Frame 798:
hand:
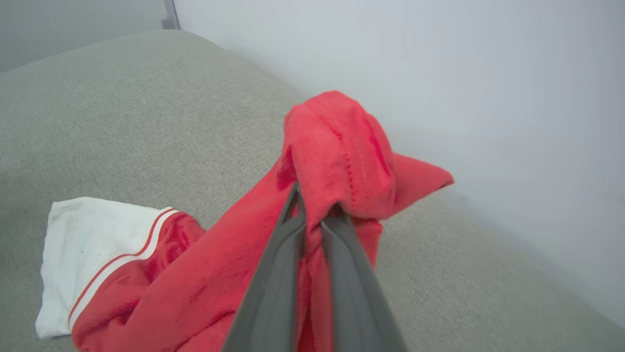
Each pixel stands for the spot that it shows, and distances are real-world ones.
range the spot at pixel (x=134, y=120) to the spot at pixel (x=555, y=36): 575 millimetres.
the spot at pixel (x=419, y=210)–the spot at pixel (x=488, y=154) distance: 196 millimetres.
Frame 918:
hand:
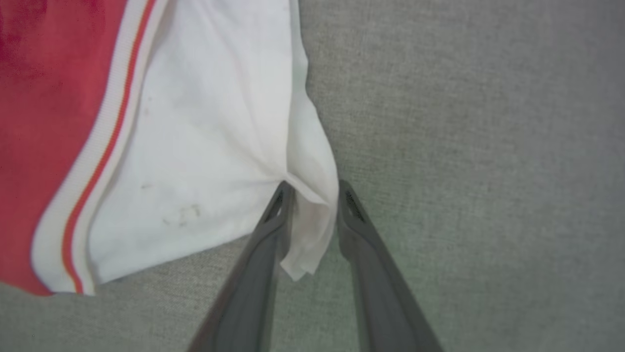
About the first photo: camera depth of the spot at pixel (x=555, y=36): 281 millimetres.
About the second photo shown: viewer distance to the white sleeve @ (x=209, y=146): 103 millimetres.
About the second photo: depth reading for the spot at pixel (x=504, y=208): 111 millimetres.
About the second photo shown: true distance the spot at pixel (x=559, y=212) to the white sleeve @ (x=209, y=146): 168 millimetres.
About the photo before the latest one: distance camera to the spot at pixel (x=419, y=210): 325 millimetres.
